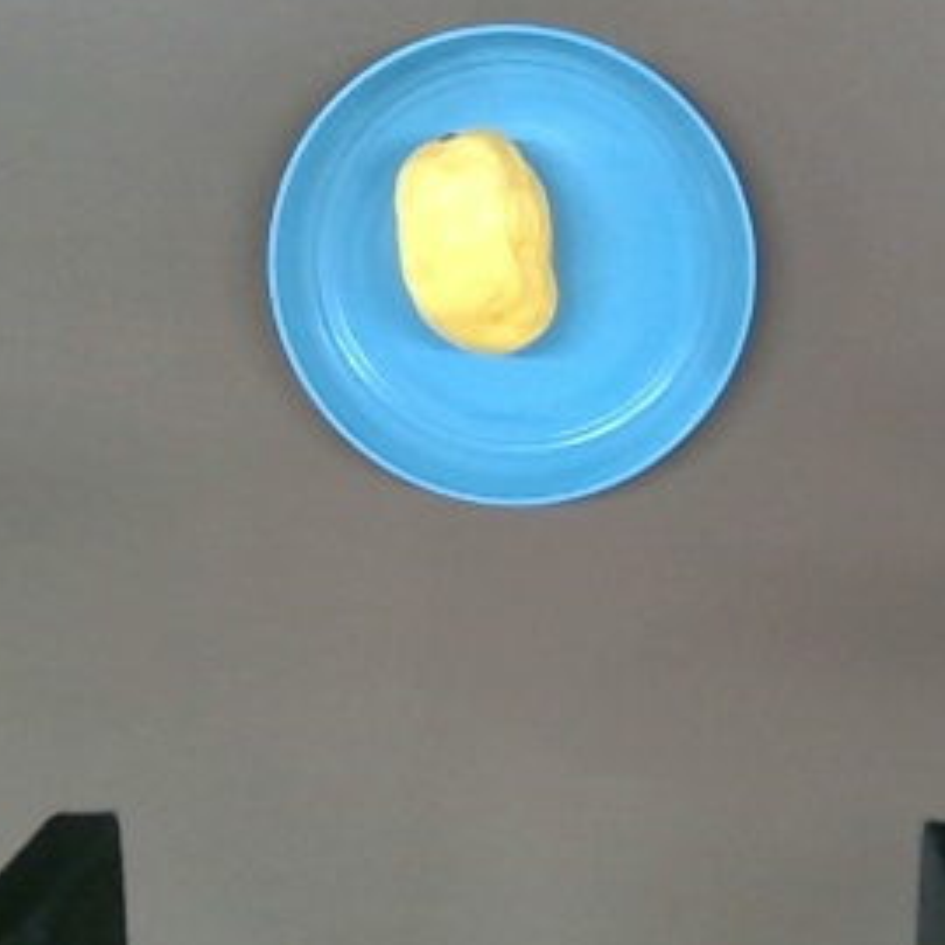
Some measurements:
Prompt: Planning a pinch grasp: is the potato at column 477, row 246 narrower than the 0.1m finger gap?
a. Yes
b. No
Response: a. Yes

